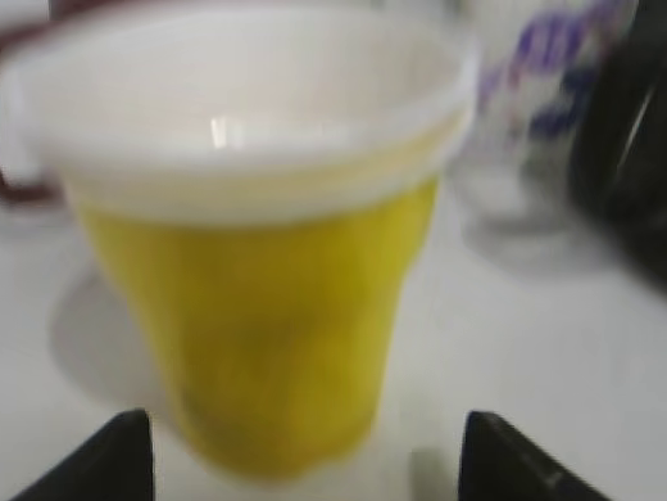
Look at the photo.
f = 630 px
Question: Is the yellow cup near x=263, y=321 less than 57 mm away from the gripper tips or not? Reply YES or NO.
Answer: YES

